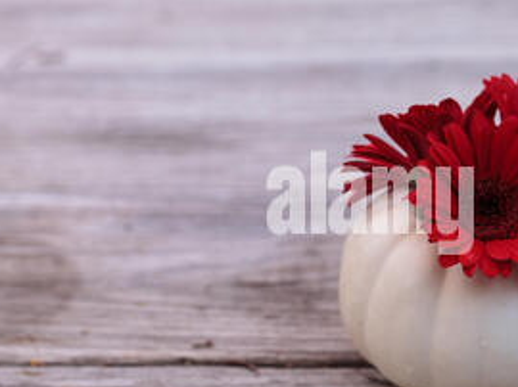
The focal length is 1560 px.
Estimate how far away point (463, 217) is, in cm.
53.5
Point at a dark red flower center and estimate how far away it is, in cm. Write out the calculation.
Location: (497, 211)
Edge pixels: (497, 181), (499, 238)
Size in pixels = √((499 - 497)² + (238 - 181)²) = 57 px
Real size ≈ 2.0 cm
Distance from the camera = focal length × real size / size in pixels = 1560 × 2.0 / 57 = 54.7 cm
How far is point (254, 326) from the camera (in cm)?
63.7
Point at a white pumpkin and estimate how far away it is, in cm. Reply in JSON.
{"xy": [469, 317], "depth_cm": 54.0}
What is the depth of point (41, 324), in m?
0.640
